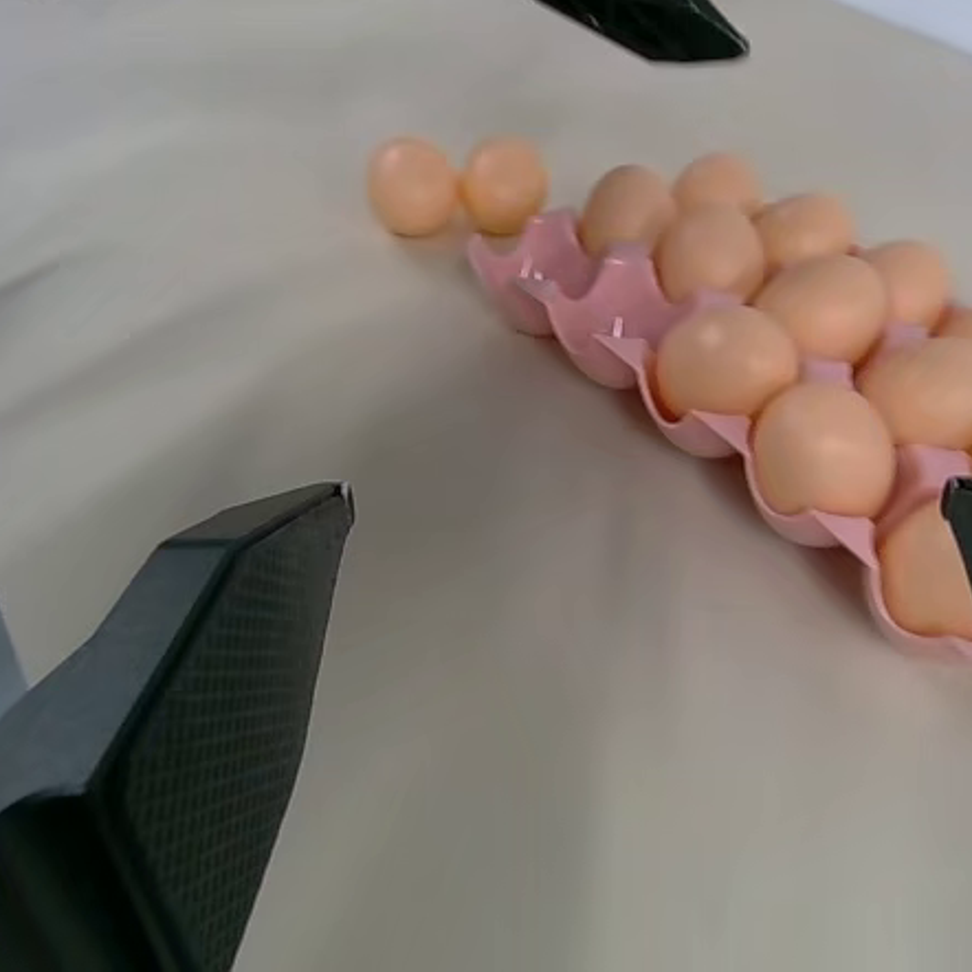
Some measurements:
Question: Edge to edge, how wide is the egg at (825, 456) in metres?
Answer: 0.041

